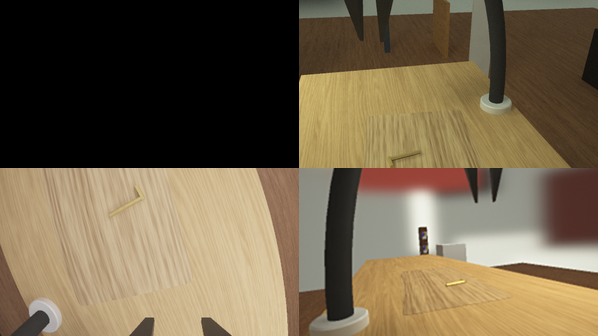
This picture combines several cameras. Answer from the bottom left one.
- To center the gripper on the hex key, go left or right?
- Left
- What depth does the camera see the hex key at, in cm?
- ~34.9 centimetres
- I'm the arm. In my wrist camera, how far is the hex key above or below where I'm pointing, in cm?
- Up by 9.4 centimetres
